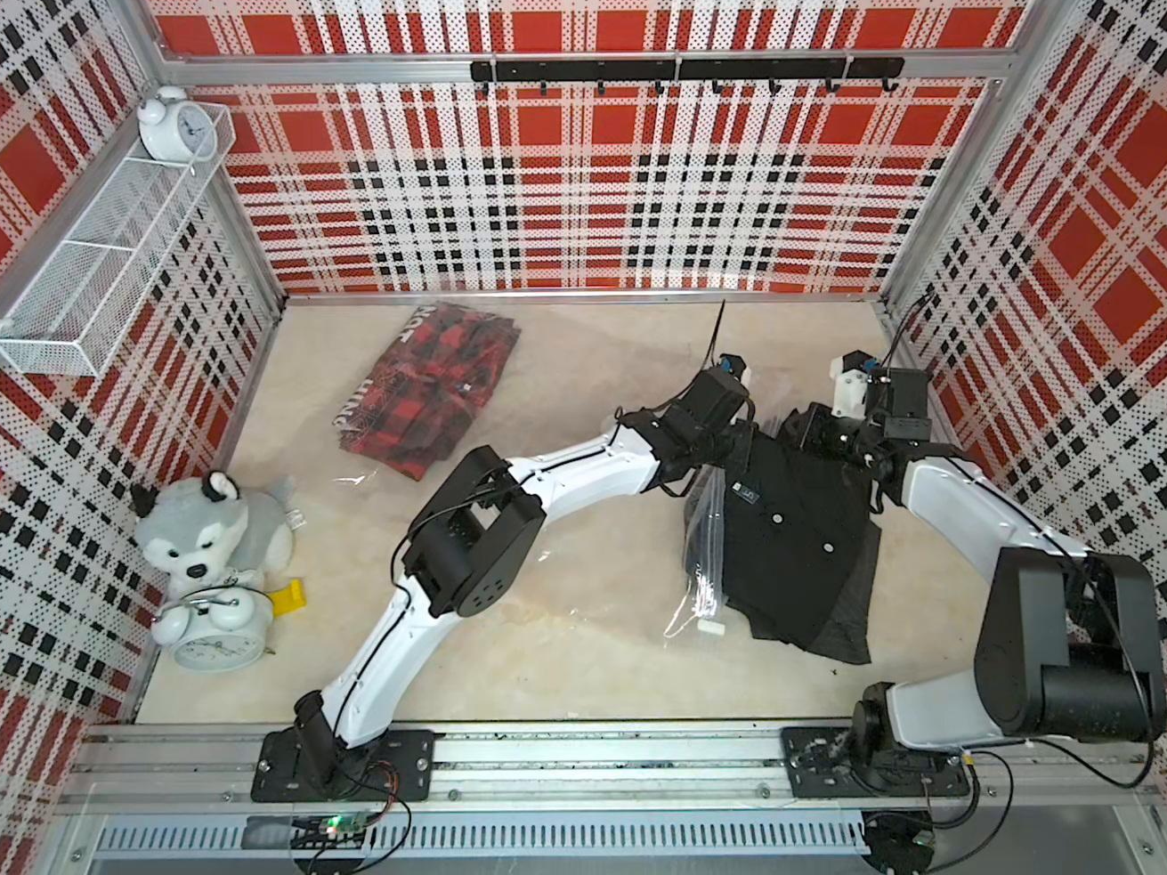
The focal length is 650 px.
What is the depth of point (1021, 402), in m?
0.946
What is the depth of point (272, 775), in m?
0.741
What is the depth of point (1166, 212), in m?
0.717
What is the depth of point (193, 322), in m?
1.016
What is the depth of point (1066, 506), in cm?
86.4
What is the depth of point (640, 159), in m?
1.071
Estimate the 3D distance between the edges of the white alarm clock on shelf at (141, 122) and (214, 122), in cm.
8.7
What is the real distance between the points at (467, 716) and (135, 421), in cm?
58.4
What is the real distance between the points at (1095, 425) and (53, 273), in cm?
122.4
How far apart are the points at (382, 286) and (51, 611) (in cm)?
73.0
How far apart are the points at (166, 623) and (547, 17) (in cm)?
87.6
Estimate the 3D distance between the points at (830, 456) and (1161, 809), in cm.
51.1
